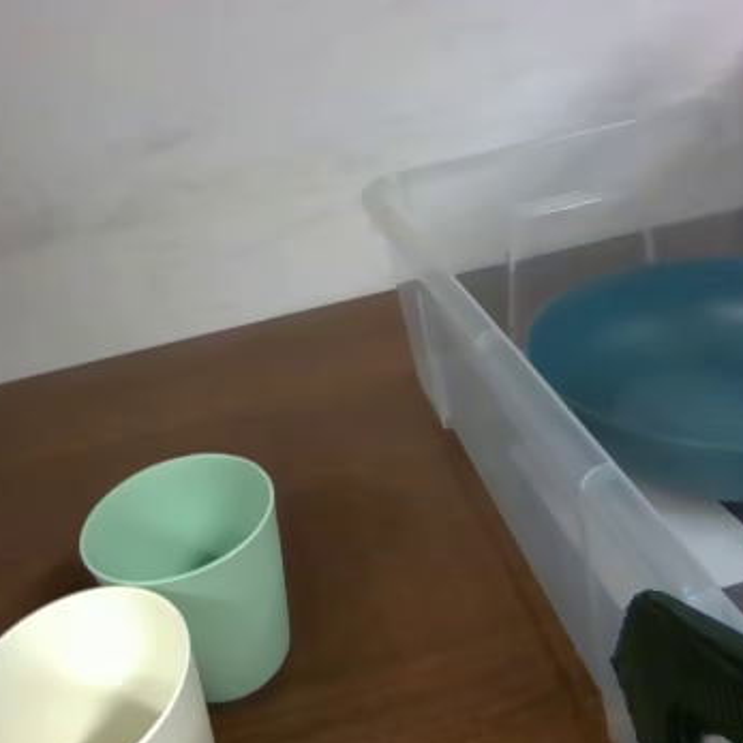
[request] Where should a robot be, right or left of the outer cup seen at x=82, y=699, to push it away from the side edge of the picture it's nearest?
[reply] left
[request] Ranked by vertical place in the image, with rank 1 nearest the top edge, which of the green cup seen at x=180, y=527 or the outer cup seen at x=82, y=699 has the lower-numbered rank?
[reply] the green cup
[request] On which side of the outer cup seen at x=82, y=699, left or right as the camera sees it, should a brace go so it doesn't tip when the gripper pushes it sideways?
[reply] left
